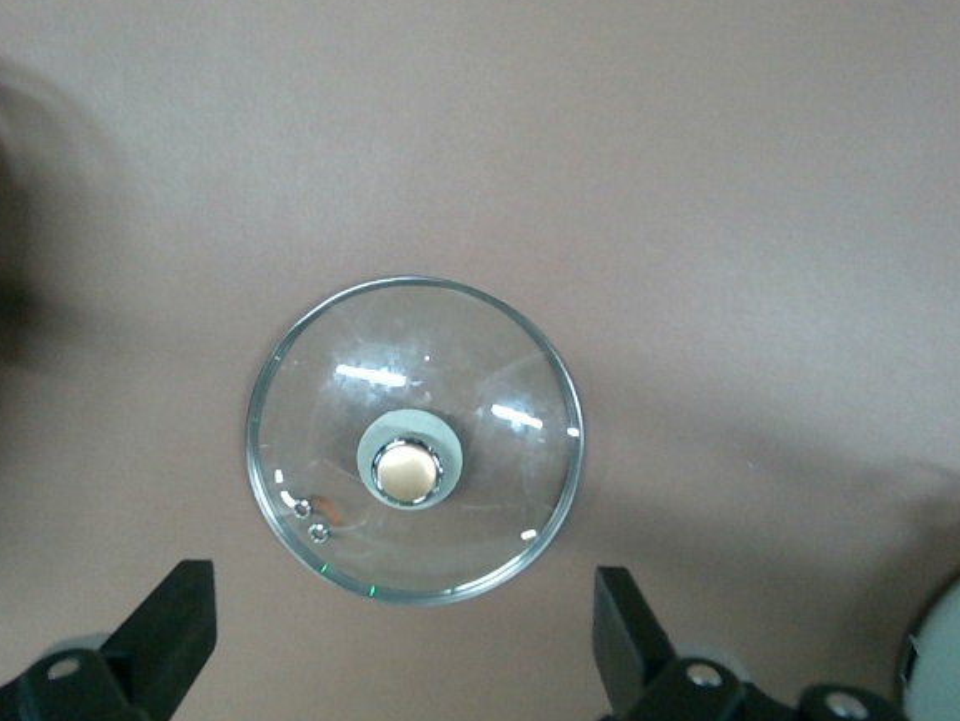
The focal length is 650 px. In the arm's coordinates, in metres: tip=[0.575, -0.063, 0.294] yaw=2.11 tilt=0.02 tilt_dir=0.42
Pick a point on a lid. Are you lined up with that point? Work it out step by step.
Lid: at (416, 440)
Spot straight below the gripper: (432, 401)
Error right in the picture ≈ -0.010 m
Error up in the picture ≈ -0.017 m
Picture right, in the arm's axes = (cos(yaw), sin(yaw)) = (cos(2.11), sin(2.11)) = (-0.513, 0.858)
Picture up, in the arm's axes = (-sin(yaw), cos(yaw)) = (-0.858, -0.513)
Move = error right × picture right + error up × picture up = -0.010 × (-0.513, 0.858) + (-0.017) × (-0.858, -0.513) = (0.020, 0.000) m
Target = tip + move = (0.575, -0.063) + (0.020, 0.000) = (0.595, -0.063) m
Distance to move = √(0.020² + 0.000²) = 0.02000 m
Lined up (within 0.02 m)? 0.02000 ≥ 0.02, so no
